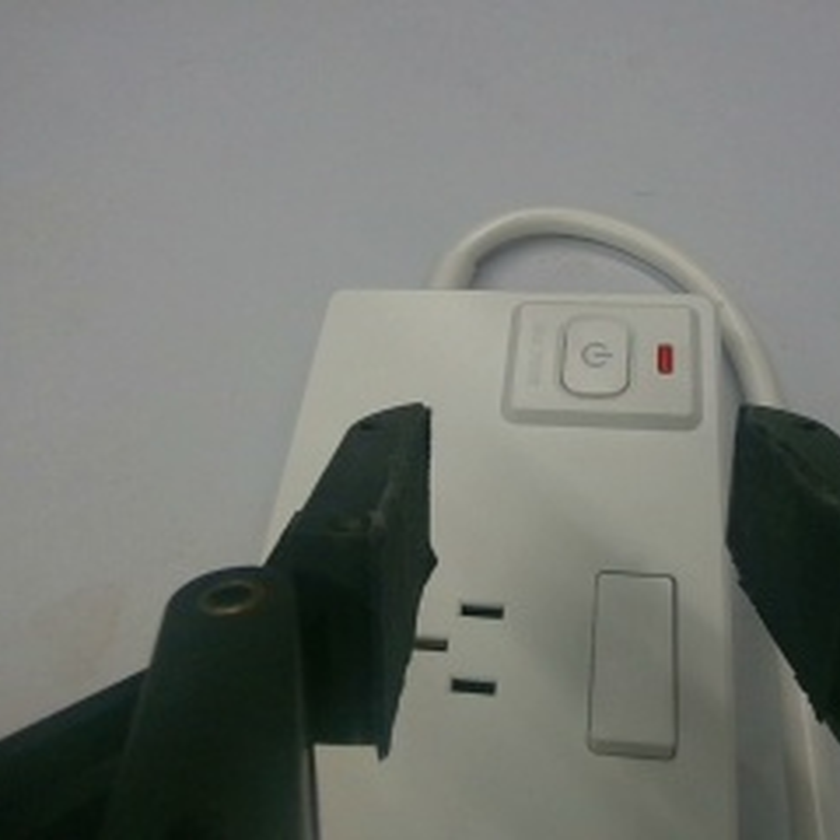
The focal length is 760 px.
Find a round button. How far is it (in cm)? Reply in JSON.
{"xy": [589, 362], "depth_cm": 15.3}
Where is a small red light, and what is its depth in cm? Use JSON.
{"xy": [670, 362], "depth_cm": 15.1}
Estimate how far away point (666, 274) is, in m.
0.191
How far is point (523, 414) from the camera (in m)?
0.150
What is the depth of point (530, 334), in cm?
15.8
